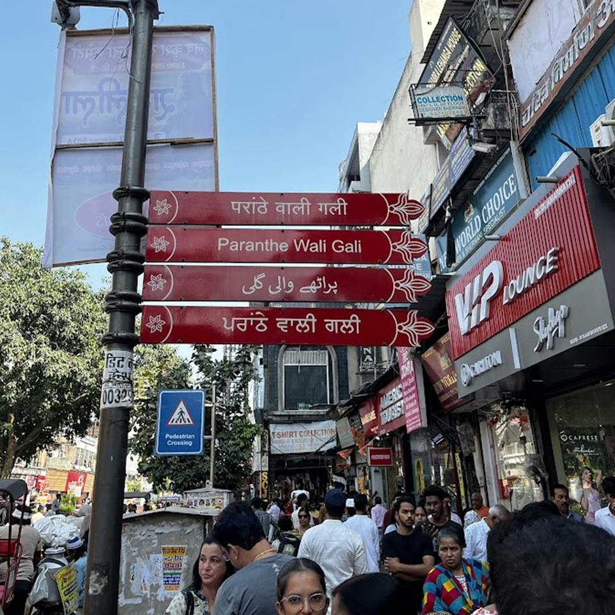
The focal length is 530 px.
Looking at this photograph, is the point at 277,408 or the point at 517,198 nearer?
the point at 517,198

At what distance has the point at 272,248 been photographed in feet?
15.0

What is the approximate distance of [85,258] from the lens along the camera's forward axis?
435 centimetres

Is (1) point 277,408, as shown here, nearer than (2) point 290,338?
No

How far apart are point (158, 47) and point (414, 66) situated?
531 inches

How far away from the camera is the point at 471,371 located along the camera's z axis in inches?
346

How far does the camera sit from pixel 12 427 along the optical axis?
20.8m

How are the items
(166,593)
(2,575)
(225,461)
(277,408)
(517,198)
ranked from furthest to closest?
(277,408) > (225,461) > (517,198) > (2,575) > (166,593)

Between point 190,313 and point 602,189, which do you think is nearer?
point 190,313

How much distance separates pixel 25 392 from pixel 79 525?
1151 centimetres

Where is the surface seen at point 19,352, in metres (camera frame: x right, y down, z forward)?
(-10.79, 1.70, 19.57)

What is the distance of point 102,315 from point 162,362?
3460mm

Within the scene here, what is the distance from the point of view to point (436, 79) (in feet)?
44.3

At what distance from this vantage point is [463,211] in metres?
12.8

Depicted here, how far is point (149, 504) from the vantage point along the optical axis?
22.6m

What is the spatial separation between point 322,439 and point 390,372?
11110 mm

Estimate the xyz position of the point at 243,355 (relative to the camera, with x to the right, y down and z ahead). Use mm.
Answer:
(-1605, 1199, 13068)

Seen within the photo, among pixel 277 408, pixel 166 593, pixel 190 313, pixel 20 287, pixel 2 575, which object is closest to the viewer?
pixel 190 313

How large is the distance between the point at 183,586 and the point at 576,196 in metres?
6.00

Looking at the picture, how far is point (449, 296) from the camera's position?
9771 mm

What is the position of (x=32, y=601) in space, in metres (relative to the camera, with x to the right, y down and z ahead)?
(-3.36, 3.60, 6.35)

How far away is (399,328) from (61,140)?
3.38 m

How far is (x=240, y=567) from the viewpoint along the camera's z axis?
2.95 meters
